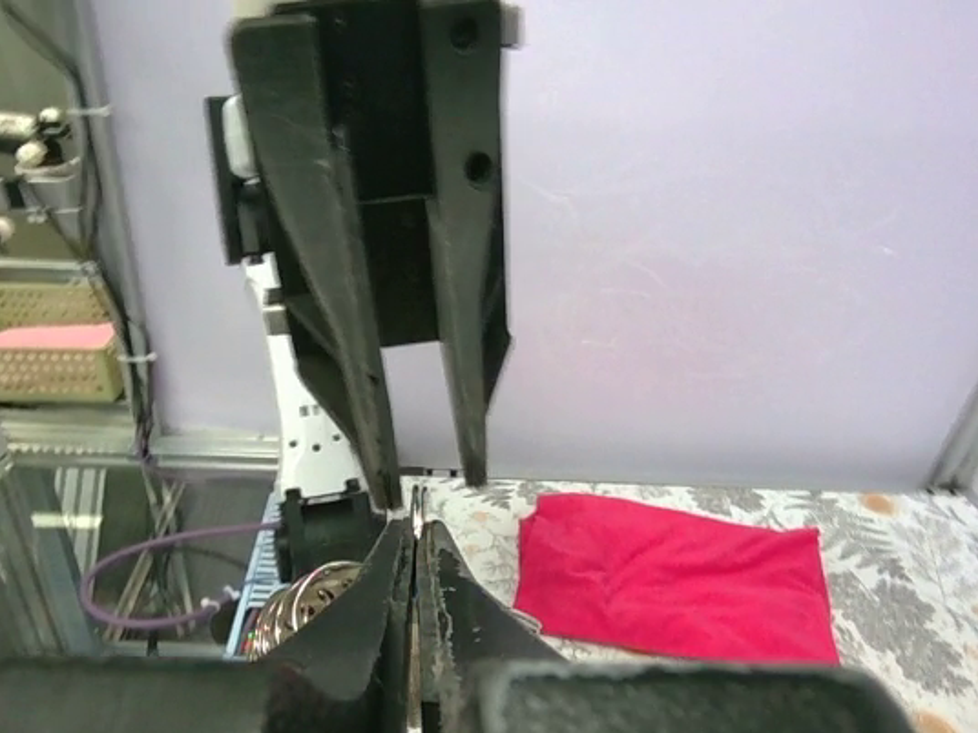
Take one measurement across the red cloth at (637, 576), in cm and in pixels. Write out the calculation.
Real span ≈ 29.7 cm
Edge pixels: (520, 558), (828, 606)
Apparent span = √((828 - 520)² + (606 - 558)²) = 312 px
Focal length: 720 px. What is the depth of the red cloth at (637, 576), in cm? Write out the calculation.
Depth = focal length × real span / apparent span = 720 × 29.7 / 312 = 68.5 cm
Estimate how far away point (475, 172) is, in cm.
18.4
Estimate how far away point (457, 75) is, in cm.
17.6
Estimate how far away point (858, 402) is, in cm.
86.9
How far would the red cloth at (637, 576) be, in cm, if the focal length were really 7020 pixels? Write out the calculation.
Depth = focal length × real span / apparent span = 7020 × 29.7 / 312 = 668.2 cm
